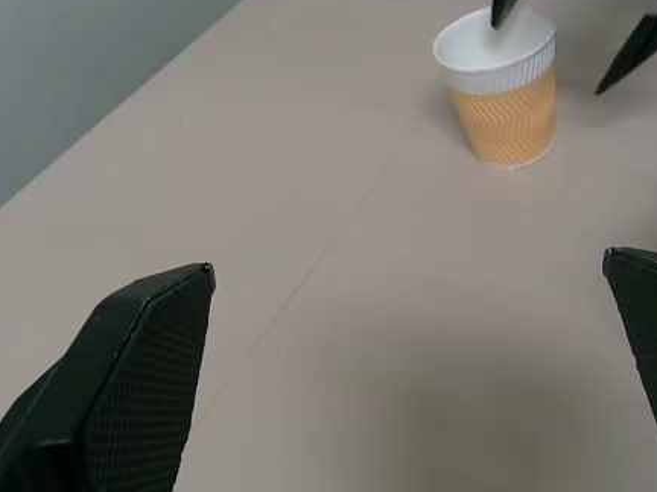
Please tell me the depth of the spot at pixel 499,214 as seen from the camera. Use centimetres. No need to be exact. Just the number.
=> 36
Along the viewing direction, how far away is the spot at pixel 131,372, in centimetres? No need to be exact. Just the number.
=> 7
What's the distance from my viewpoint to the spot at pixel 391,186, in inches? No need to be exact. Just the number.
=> 16
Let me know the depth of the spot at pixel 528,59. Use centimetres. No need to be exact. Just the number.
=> 32
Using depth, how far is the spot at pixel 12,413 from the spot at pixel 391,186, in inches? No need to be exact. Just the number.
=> 14
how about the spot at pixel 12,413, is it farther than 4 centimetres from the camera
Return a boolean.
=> True
